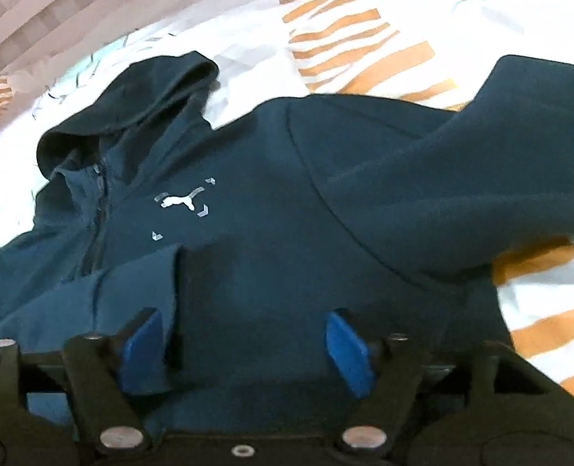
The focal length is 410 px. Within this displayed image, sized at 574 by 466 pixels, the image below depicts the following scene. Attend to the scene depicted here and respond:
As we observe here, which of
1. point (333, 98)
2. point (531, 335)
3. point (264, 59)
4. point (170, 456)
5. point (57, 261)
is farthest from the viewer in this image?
point (264, 59)

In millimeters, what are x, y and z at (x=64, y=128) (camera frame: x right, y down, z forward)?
(-229, -109, 373)

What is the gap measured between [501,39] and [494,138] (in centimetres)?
11.4

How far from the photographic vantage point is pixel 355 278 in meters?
0.155

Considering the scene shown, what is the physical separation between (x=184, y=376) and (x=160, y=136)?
0.711 feet

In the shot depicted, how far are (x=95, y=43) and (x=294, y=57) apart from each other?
633 millimetres

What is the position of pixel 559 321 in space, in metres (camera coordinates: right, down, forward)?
(0.099, 0.032, 0.122)

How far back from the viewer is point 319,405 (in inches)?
4.88

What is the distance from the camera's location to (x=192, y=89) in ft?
1.139

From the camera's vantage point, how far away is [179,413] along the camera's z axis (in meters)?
0.150

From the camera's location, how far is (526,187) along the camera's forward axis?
0.473ft

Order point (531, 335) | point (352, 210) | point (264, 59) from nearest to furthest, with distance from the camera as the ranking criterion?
point (531, 335), point (352, 210), point (264, 59)

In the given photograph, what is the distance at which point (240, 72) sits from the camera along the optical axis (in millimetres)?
363

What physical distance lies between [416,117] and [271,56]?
0.643ft

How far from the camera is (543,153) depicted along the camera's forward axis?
0.478 feet

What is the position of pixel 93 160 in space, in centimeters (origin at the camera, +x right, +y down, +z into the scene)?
(-18.8, -7.1, 36.6)

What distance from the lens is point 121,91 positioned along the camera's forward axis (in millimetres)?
408

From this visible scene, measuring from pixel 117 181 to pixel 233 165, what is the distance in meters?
0.110

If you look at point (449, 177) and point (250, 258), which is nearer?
point (449, 177)

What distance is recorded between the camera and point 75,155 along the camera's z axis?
0.380 m

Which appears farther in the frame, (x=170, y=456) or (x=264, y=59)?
(x=264, y=59)

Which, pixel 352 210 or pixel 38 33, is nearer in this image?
pixel 352 210

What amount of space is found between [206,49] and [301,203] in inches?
12.76
